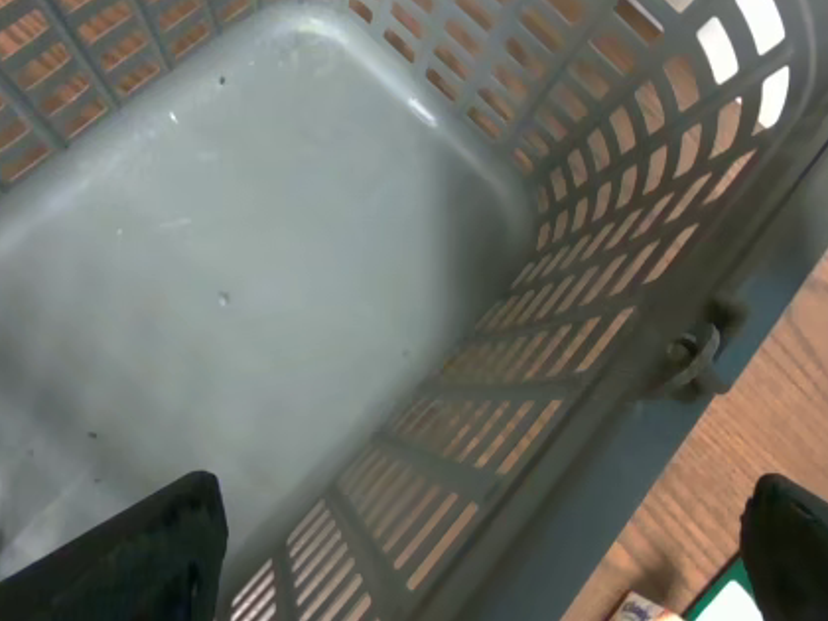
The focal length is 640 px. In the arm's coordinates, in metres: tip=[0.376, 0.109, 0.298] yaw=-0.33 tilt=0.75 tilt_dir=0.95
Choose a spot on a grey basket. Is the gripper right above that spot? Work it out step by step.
Grey basket: pixel (385, 280)
Going straight down, the gripper lands at: (346, 465)
Offset right in the picture ≈ 0.017 m
Offset up in the picture ≈ 0.107 m
Picture right, in the arm's axes = (cos(yaw), sin(yaw)) = (cos(-0.33), sin(-0.33)) = (0.946, -0.324)
Picture up, in the arm's axes = (-sin(yaw), cos(yaw)) = (0.324, 0.946)
Move = offset right · picture right + offset up · picture up = 0.017 · (0.946, -0.324) + 0.107 · (0.324, 0.946) = (0.051, 0.096) m
Goal = tip + move = (0.376, 0.109) + (0.051, 0.096) = (0.427, 0.205) m
Distance to move = √(0.051² + 0.096²) = 0.109 m
Lined up (within 0.02 m)? 0.109 ≥ 0.02, so no
